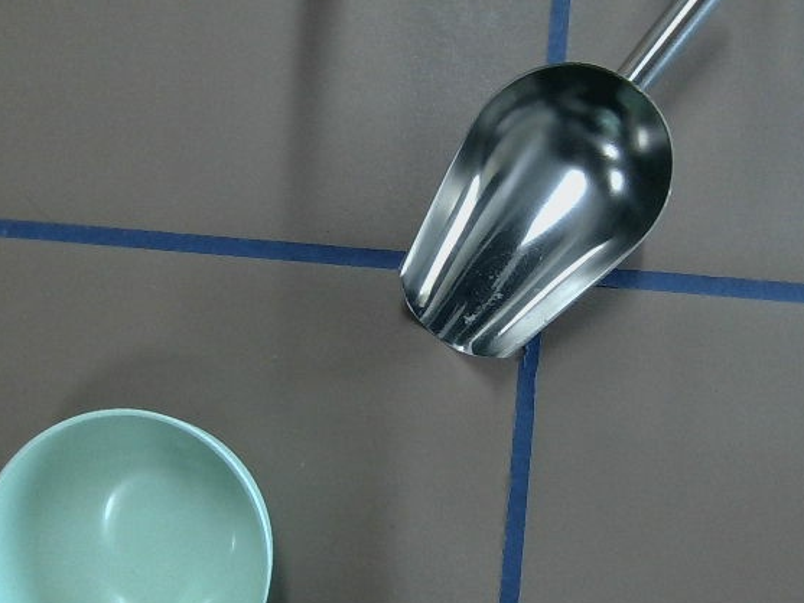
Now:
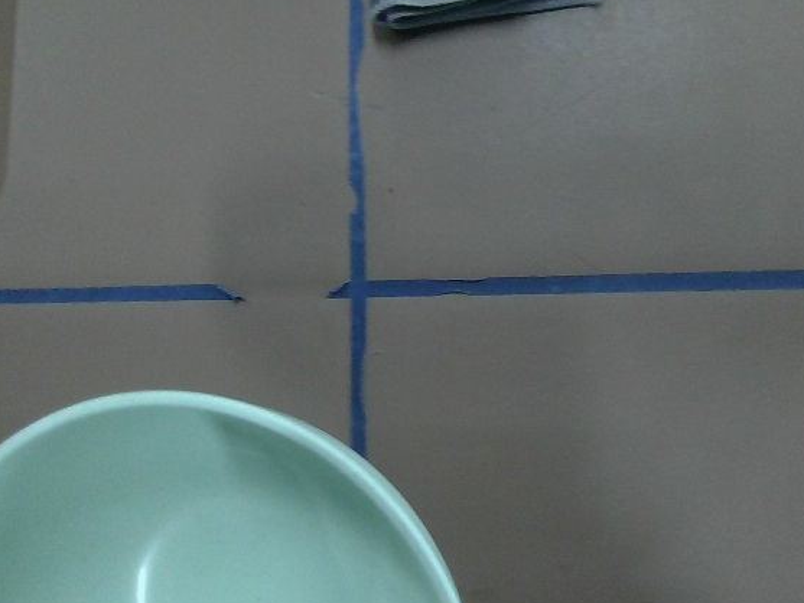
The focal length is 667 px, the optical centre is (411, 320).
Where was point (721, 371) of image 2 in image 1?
[145, 327]
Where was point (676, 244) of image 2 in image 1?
[120, 200]
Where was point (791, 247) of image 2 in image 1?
[221, 214]
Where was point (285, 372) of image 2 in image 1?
out of view
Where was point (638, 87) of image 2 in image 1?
[106, 43]
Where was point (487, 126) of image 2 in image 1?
out of view
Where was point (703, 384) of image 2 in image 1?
[129, 338]
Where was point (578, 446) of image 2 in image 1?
[7, 391]
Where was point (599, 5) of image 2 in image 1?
out of view
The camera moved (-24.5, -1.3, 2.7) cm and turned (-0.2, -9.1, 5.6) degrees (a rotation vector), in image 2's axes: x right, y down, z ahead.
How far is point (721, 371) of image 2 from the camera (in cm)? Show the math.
Match in image 1: (145, 327)
Lens distortion: small
Corrected for the turn = (145, 327) rotated by (0.2, 9.1, -5.6) degrees = (263, 344)
Parallax in x = 263 - 721 = -458 px
Pixels from centre = 263 - 411 = -148 px
Depth = (focal length * move right - pixels from centre * move ahead) / parallax = (667 * (-24.5) - (-148) * 2.7) / (-458) = (-16341.5 - (-399.6)) / (-458) = -15941.9 / (-458) = 34.8 cm
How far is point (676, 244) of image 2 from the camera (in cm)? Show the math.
Match in image 1: (120, 200)
Lens distortion: small
Corrected for the turn = (120, 200) rotated by (0.2, 9.1, -5.6) degrees = (229, 227)
Parallax in x = 229 - 676 = -447 px
Pixels from centre = 229 - 411 = -182 px
Depth = (focal length * move right - pixels from centre * move ahead) / parallax = (667 * (-24.5) - (-182) * 2.7) / (-447) = (-16341.5 - (-491.4)) / (-447) = -15850.1 / (-447) = 35.5 cm
